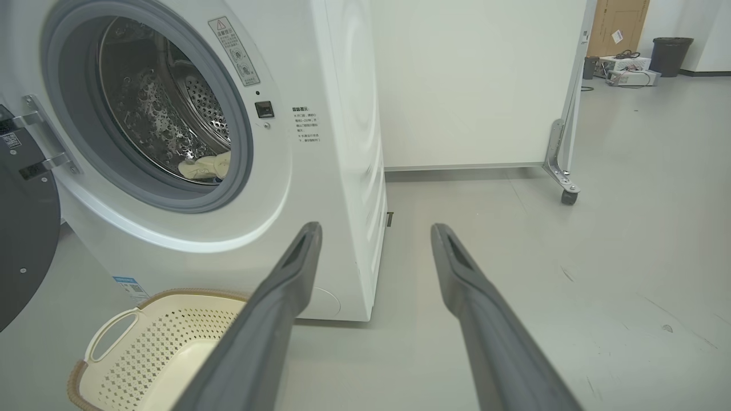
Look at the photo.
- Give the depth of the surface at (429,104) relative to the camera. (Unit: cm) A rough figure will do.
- 89 cm
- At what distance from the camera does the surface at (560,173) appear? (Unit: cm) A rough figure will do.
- 91 cm
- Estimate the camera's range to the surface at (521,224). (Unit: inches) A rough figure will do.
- 31 in
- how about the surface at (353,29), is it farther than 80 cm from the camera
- No
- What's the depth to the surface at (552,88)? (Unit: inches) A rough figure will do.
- 33 in
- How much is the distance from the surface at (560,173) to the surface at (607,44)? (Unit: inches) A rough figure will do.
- 82 in
